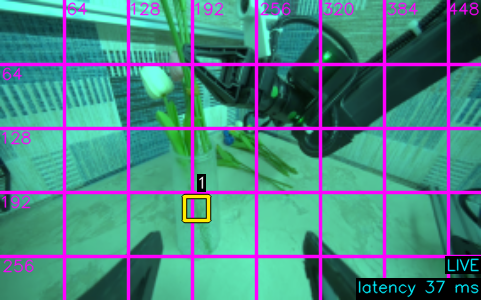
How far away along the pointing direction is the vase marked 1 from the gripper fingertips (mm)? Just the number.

129

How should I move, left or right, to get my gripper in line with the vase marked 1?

left

